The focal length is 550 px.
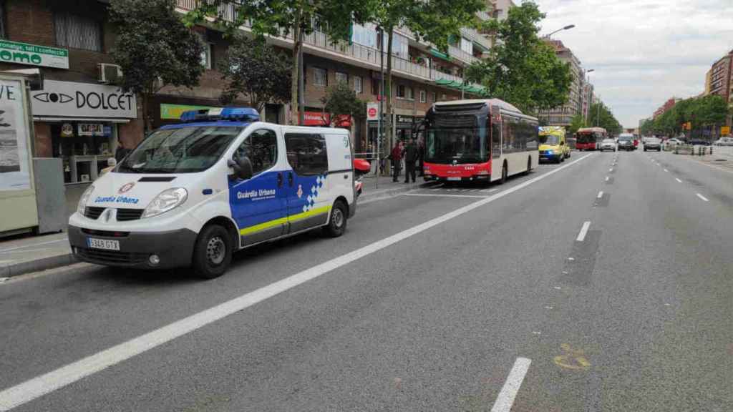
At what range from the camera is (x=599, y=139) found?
228 feet

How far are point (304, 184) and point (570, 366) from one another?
16.9ft

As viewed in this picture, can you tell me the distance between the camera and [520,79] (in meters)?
47.9

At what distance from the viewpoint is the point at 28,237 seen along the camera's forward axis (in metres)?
9.11

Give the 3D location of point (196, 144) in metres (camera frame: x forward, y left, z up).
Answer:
(6.88, 2.13, 0.77)

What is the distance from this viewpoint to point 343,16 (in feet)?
50.4

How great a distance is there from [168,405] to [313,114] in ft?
88.1

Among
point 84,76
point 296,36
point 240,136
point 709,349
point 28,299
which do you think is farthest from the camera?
point 84,76

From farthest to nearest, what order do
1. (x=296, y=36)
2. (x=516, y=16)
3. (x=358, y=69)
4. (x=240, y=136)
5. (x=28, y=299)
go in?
(x=516, y=16)
(x=358, y=69)
(x=296, y=36)
(x=240, y=136)
(x=28, y=299)

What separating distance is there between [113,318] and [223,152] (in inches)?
97.0

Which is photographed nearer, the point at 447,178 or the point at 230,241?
the point at 230,241

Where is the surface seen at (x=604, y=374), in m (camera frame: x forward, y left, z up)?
(3.80, -1.64, -1.16)

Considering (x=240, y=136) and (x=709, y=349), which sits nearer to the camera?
(x=709, y=349)

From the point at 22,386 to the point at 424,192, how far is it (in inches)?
588

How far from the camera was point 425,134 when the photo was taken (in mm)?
19531

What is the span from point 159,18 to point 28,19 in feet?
12.2

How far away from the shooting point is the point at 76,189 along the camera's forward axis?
54.5ft

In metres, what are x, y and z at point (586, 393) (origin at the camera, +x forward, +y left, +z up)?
(3.52, -1.41, -1.20)

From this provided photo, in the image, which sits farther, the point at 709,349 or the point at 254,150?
the point at 254,150

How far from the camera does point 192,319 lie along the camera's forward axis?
496 cm

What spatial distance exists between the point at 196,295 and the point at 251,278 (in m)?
0.84

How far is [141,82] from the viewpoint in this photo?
1573 centimetres

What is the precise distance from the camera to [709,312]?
5164 mm
